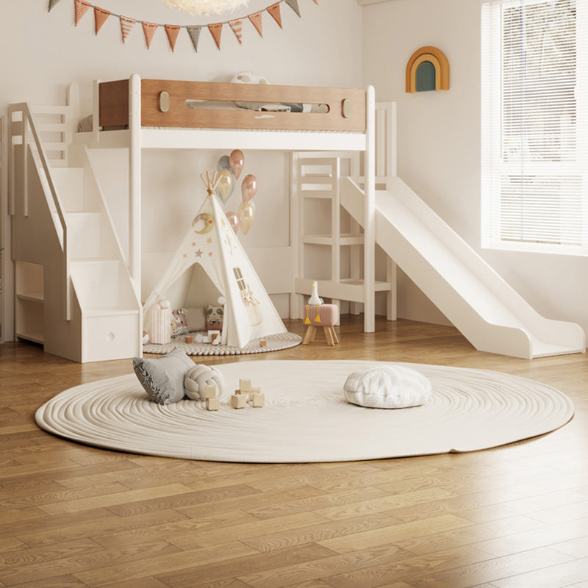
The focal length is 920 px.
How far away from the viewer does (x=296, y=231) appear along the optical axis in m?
6.64

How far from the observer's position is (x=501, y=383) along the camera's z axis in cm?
418

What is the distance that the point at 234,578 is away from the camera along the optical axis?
80.7 inches

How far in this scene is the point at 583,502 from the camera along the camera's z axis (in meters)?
2.61

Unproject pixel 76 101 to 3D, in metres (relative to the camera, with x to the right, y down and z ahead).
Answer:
(-1.34, -1.18, 5.64)

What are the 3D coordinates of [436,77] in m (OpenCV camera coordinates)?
(0.97, -1.47, 6.21)

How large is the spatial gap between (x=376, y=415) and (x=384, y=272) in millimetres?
3319

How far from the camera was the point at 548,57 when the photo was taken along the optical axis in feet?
18.1

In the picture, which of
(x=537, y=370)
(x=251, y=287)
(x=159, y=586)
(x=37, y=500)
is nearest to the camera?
(x=159, y=586)

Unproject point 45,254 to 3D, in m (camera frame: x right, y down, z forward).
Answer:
(-1.38, -0.22, 5.07)

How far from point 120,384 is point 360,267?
308 centimetres

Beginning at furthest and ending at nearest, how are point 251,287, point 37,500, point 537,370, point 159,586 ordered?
point 251,287 → point 537,370 → point 37,500 → point 159,586

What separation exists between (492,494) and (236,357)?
8.20 feet

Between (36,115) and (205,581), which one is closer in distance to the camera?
(205,581)

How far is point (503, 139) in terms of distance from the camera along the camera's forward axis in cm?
586

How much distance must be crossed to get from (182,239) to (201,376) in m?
1.97

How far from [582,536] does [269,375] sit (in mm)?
2246

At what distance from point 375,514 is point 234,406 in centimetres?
128

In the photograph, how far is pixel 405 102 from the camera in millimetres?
6535

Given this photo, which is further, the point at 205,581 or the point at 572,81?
the point at 572,81

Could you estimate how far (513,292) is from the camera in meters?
5.36

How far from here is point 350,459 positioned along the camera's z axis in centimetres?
302

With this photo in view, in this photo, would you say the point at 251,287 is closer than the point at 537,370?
No
